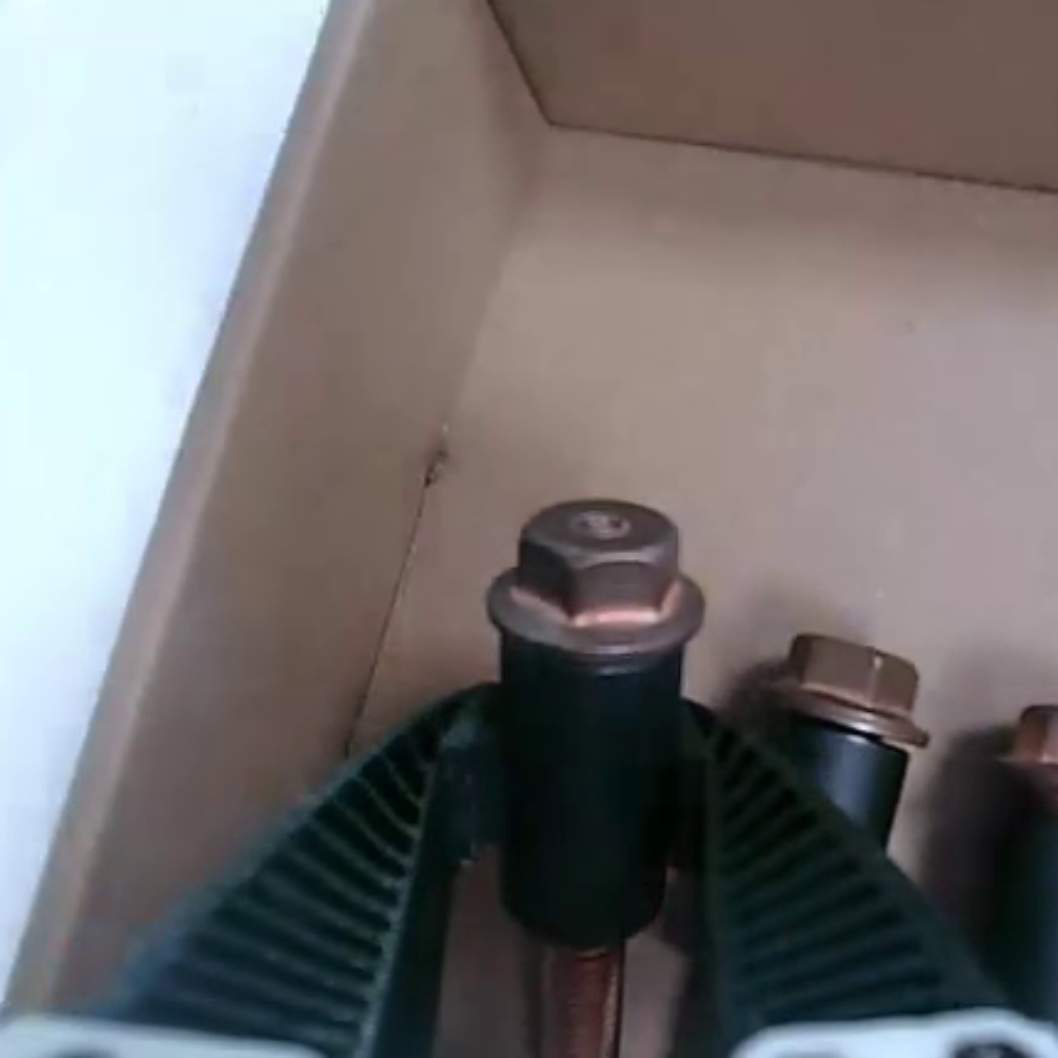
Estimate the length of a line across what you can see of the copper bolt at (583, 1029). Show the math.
Actual size ~ 1.0 cm
Edge pixels: (533, 1028), (617, 1031)
Apparent size = sqrt((617 - 533)**2 + (1031 - 1028)**2) = 84 px
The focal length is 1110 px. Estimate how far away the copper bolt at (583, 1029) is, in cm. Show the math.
Depth = focal length * actual size / apparent size = 1110 * 1.0 / 84 = 13.2 cm
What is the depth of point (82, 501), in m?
0.17
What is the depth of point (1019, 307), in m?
0.15
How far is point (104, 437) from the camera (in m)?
0.18
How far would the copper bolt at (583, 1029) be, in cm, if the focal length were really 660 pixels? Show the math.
Depth = focal length * actual size / apparent size = 660 * 1.0 / 84 = 7.9 cm
